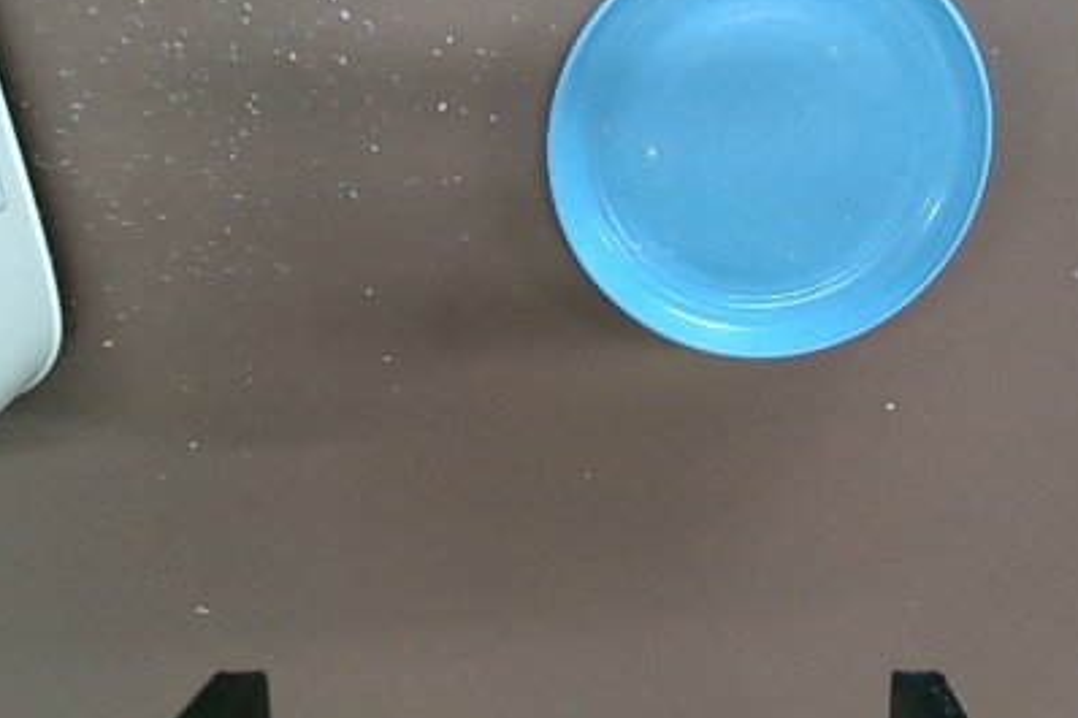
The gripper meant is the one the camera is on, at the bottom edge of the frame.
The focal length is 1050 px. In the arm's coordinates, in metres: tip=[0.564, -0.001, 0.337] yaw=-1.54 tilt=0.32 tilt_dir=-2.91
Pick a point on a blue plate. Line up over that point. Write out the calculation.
Blue plate: at (770, 136)
Where the gripper would land: (576, 143)
Gap right in the picture ≈ 0.089 m
Gap up in the picture ≈ -0.003 m
Picture right, in the arm's axes = (cos(yaw), sin(yaw)) = (cos(-1.54), sin(-1.54)) = (0.031, -1.000)
Picture up, in the arm's axes = (-sin(yaw), cos(yaw)) = (1.000, 0.031)
Move = gap right × picture right + gap up × picture up = 0.089 × (0.031, -1.000) + (-0.003) × (1.000, 0.031) = (0.000, -0.089) m
Target = tip + move = (0.564, -0.001) + (0.000, -0.089) = (0.564, -0.090) m
Distance to move = √(0.000² + (-0.089)²) = 0.089 m
Lined up before the move (within 0.02 m)? 0.089 ≥ 0.02, so no
